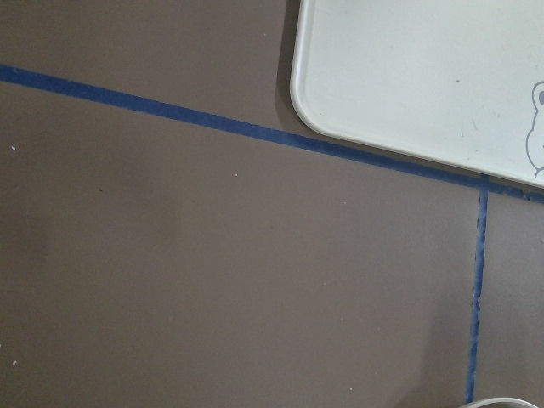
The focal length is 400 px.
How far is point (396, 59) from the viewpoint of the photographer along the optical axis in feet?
1.086

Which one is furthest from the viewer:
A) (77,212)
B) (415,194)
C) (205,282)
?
(415,194)

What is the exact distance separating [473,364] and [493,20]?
1.043 ft

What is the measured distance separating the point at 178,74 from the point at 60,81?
72 millimetres

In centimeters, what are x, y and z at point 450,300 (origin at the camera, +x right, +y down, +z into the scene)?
(15.2, 8.0, 33.8)

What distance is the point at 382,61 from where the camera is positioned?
0.326 m

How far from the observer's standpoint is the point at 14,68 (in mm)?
235

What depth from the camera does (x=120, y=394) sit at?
244 mm

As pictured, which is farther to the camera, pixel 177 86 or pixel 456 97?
pixel 456 97

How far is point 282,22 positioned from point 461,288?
265 millimetres

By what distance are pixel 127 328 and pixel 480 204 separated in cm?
30.9

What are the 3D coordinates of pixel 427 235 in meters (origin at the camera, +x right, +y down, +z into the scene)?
(0.130, 0.025, 0.333)

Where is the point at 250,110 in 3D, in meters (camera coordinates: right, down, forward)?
(-0.016, -0.069, 0.285)

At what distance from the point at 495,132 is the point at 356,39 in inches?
6.34

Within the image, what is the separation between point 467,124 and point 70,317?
13.69 inches

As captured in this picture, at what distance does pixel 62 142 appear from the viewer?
0.241 metres

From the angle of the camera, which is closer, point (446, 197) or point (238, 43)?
point (238, 43)

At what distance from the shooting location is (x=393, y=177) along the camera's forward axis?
325 mm

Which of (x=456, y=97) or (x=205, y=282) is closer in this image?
(x=205, y=282)

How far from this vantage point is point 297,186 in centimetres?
29.4

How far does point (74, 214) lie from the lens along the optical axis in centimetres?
24.1

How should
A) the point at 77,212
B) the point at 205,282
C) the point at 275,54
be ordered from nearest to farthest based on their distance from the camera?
the point at 77,212, the point at 205,282, the point at 275,54

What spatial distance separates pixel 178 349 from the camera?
0.845ft
